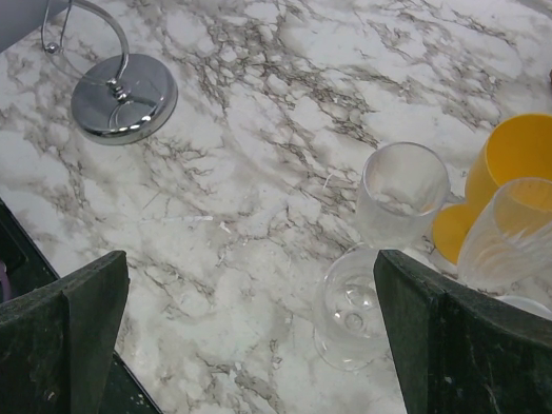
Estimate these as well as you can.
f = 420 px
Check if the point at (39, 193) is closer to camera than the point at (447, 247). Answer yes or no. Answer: No
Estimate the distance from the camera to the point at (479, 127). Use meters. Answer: It's about 0.507 m away.
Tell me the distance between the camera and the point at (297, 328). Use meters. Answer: About 0.427 m.
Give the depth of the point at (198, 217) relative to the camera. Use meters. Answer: That's 0.489 m.
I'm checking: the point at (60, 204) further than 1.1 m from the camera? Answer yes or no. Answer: No
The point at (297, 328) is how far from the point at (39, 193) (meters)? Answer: Estimated: 0.368 m.
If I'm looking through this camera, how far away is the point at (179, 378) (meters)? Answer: Roughly 0.416 m from the viewpoint.
